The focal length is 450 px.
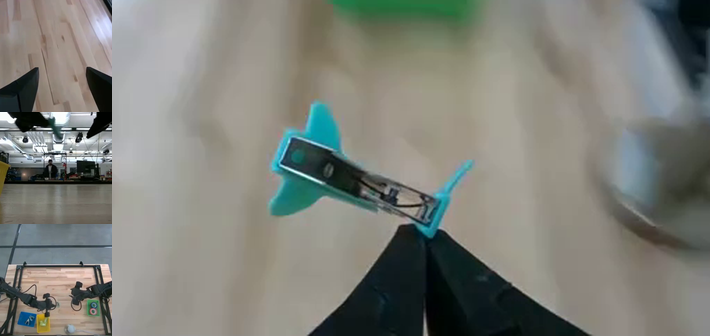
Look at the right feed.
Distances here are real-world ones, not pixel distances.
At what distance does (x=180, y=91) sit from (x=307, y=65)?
0.368 feet

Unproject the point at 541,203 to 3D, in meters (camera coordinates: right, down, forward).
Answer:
(0.091, 0.025, 0.323)

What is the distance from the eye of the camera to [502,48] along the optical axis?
0.427 metres

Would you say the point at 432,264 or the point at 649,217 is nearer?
the point at 432,264

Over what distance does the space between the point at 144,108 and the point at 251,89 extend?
0.090m

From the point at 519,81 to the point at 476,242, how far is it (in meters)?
0.167

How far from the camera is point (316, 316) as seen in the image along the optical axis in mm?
266

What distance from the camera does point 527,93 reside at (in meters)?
0.390

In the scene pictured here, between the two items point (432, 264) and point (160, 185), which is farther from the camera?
point (160, 185)

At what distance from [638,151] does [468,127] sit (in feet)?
0.407

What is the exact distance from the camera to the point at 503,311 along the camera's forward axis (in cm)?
6.6

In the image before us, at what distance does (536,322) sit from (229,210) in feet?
0.934

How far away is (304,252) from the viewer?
292mm

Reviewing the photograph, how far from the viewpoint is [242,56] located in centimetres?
40.9

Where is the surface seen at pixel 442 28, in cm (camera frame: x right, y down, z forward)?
(3.0, -13.6, 44.2)

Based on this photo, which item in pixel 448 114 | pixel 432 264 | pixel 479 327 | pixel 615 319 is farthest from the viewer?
pixel 448 114

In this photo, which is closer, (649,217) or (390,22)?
(649,217)

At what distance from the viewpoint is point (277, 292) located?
0.901 ft

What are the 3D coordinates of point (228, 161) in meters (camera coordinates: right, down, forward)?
(-0.140, -0.005, 0.335)

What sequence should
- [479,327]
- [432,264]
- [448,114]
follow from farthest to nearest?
[448,114]
[432,264]
[479,327]

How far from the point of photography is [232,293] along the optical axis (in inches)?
10.73

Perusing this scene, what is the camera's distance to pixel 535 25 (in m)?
0.449

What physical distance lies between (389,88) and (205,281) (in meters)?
0.212
